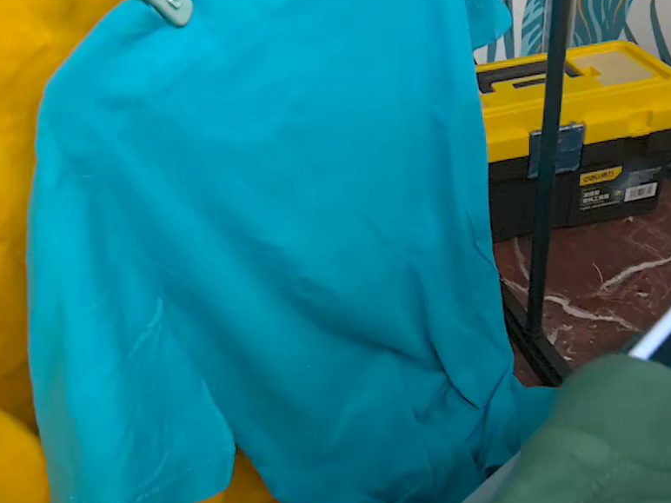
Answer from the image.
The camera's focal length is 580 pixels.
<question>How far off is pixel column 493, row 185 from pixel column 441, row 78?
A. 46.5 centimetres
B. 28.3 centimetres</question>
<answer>B</answer>
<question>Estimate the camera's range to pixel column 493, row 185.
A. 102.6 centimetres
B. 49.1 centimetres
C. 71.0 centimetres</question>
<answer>C</answer>
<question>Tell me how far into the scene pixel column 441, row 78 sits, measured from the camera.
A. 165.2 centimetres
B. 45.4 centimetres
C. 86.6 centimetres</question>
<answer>B</answer>
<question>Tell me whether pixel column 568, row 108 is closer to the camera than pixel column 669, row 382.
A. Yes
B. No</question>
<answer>B</answer>
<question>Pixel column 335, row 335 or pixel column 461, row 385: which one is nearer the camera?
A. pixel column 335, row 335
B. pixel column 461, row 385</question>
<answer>A</answer>
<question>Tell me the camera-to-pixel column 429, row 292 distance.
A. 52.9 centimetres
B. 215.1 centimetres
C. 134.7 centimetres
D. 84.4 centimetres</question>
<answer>A</answer>
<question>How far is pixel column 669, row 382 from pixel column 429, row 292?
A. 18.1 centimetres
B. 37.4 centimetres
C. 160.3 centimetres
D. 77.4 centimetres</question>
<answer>B</answer>
